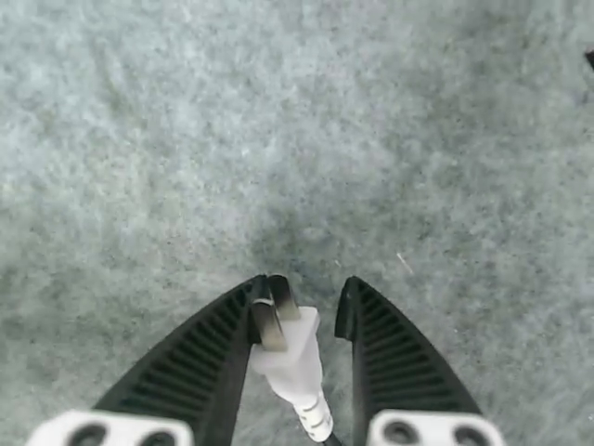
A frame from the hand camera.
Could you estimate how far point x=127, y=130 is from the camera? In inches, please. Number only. 4.7
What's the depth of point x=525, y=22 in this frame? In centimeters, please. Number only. 12.1
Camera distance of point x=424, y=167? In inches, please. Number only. 5.0
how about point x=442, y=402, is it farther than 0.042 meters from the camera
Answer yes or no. yes
